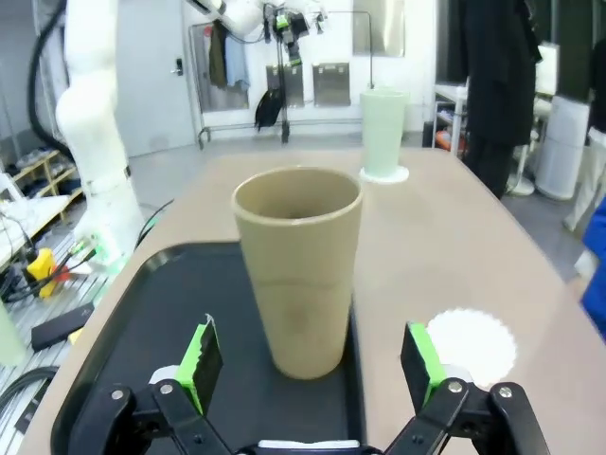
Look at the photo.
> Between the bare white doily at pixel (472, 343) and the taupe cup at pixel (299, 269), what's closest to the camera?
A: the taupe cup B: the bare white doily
A
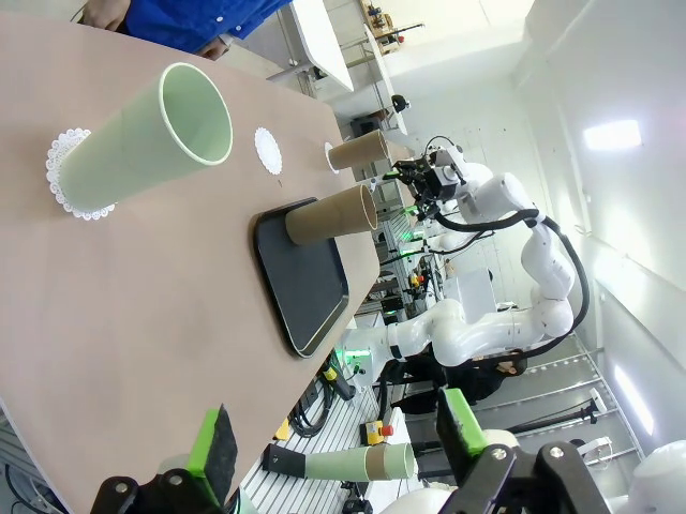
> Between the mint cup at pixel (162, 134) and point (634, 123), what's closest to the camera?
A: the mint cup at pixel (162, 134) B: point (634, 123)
A
